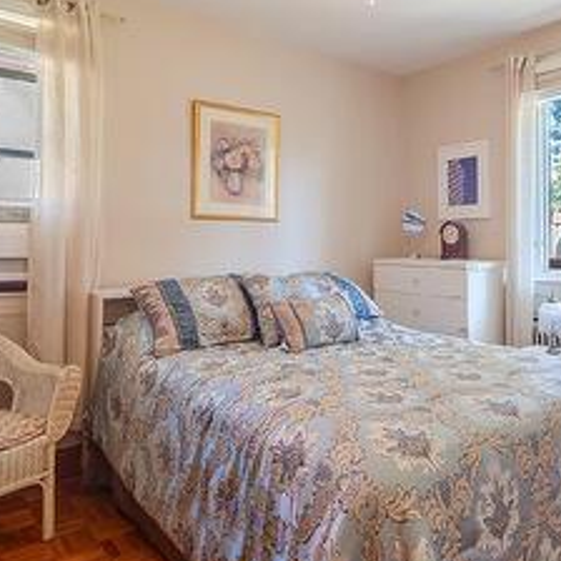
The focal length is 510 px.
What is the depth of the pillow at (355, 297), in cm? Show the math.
Opposite edges: (333, 273), (368, 322)
Actual size ≈ 35.1 cm
Apparent size = √((368 - 333)² + (322 - 273)²) = 60 px
Distance = focal length × actual size / apparent size = 510 × 35.1 / 60 = 298.4 cm
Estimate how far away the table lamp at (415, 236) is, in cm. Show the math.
Opposite edges: (414, 208), (414, 258)
Actual size ≈ 39.5 cm
Apparent size = 258 - 208 = 50 px
Distance = focal length × actual size / apparent size = 510 × 39.5 / 50 = 402.9 cm
